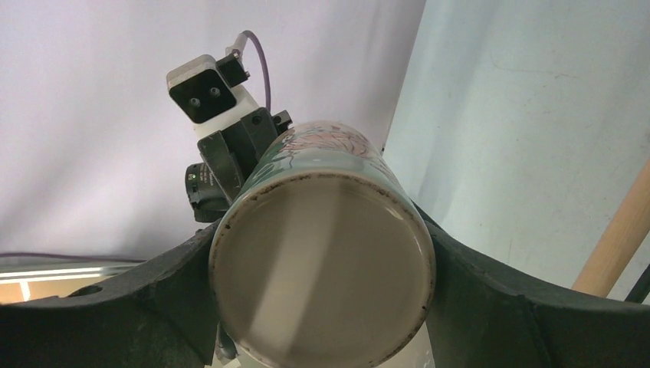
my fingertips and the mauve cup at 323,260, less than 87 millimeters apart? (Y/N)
Y
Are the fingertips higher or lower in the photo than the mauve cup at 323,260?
higher
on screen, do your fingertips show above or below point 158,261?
above
